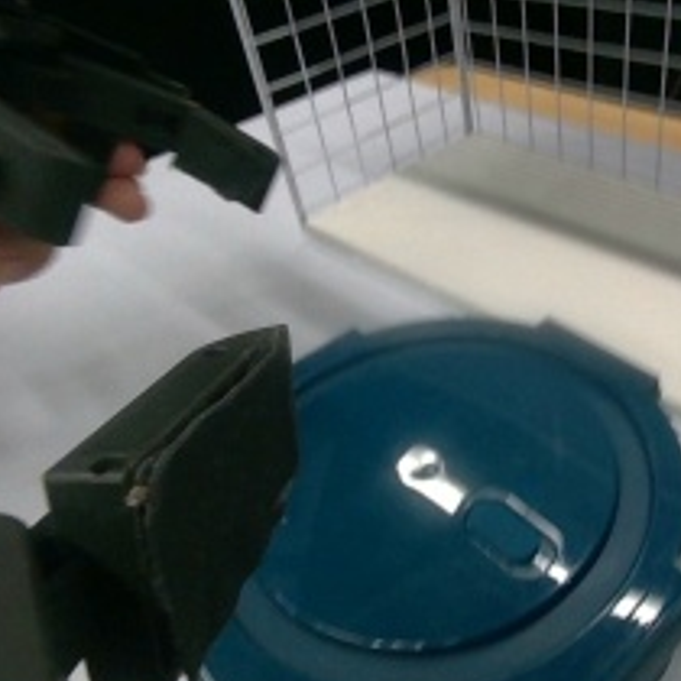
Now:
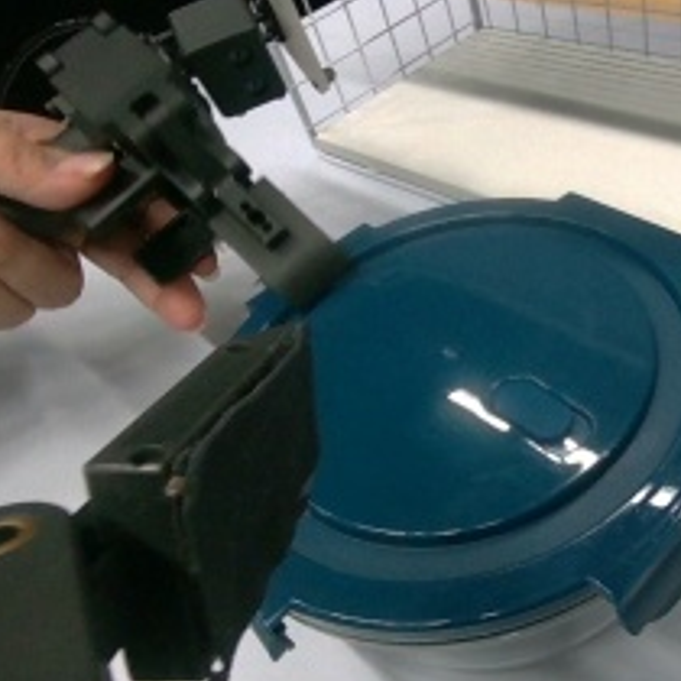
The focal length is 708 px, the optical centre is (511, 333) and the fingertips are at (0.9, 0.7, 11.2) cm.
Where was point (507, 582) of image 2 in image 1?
out of view
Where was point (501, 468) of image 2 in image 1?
[465, 585]
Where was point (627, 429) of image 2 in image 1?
[587, 556]
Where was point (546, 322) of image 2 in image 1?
[514, 437]
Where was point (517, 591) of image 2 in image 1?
out of view
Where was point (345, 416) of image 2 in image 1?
[319, 518]
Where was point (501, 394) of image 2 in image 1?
[470, 510]
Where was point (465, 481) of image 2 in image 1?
[432, 595]
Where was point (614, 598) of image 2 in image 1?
out of view
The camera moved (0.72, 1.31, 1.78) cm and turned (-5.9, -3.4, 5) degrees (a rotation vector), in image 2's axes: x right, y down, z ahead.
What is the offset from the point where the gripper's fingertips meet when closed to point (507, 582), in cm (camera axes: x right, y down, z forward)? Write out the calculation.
In image 1: out of view, so can't triangulate
Estimated depth ~ 14.7 cm
Right of the camera = (x - centre x) * depth / focal length = (507 - 511) * 14.7 / 708 = -0.1 cm
Down from the camera = (y - centre y) * depth / focal length = (582 - 333) * 14.7 / 708 = 5.2 cm
From the fingertips = (right, down, depth) - fingertips = (-0.1, 5.2, 14.7) - (0.9, 0.7, 11.2) = (-1.0, 4.5, 3.5) cm
If I closed now, would that point be between the fingertips? no
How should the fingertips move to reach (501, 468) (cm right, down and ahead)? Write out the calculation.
In image 1: (465, 585)
Lens distortion: small
Without the rotation = (465, 585) rotated by (5.9, 3.4, -5) degrees = (526, 506)
Parallax in y = 506 - 468 = 38 px
Pixels from centre = 506 - 333 = 173 px
Depth = (focal length * move down - pixels from centre * move ahead) / parallax = (708 * 1.31 - 173 * 1.78) / 38 = (927.48 - 307.94) / 38 = 619.54 / 38 = 16.3 cm
Right of the camera = (x - centre x) * depth / focal length = (501 - 511) * 16.3 / 708 = -0.2 cm
Down from the camera = (y - centre y) * depth / focal length = (468 - 333) * 16.3 / 708 = 3.1 cm
From the fingertips = (right, down, depth) - fingertips = (-0.2, 3.1, 16.3) - (0.9, 0.7, 11.2) = (-1.1, 2.4, 5.1) cm
If I closed now, would that point be between the fingertips? no
